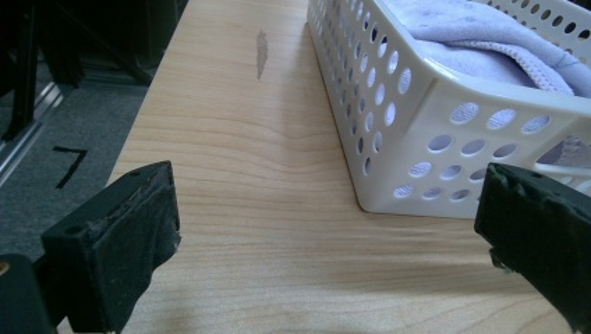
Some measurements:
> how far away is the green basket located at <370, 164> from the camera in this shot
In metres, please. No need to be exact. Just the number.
no green basket in view
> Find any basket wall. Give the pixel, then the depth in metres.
<446, 105>, 0.10m
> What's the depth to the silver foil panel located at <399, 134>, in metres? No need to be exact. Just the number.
no silver foil panel visible
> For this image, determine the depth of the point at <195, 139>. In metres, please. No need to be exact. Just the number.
0.17
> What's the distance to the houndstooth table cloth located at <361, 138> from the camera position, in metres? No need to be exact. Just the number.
houndstooth table cloth not visible
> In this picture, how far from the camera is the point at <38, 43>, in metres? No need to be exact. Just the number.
0.88
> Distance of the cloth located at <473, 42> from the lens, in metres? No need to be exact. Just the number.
0.16
